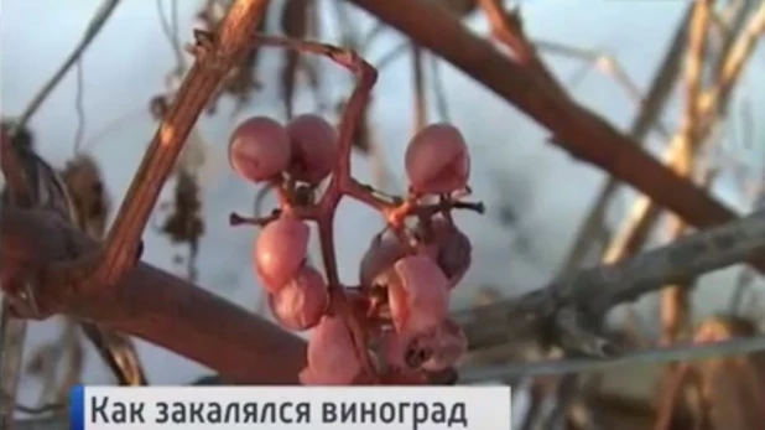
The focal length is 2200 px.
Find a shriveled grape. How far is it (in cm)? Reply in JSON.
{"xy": [426, 347], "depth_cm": 48.7}
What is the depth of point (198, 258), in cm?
62.1
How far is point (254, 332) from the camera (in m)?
0.55
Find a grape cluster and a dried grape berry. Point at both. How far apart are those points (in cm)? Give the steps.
Grape cluster: at (385, 265), depth ≈ 50.3 cm
Dried grape berry: at (281, 252), depth ≈ 49.4 cm
Offset across the image ≈ 2.4 cm
Depth offset = 50.3 - 49.4 = 0.9 cm
Distance = √(offset across the image² + depth offset²) = √(2.4² + 0.9²) = 2.6 cm
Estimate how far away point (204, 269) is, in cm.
61.5
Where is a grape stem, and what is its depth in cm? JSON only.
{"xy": [348, 186], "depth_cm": 49.8}
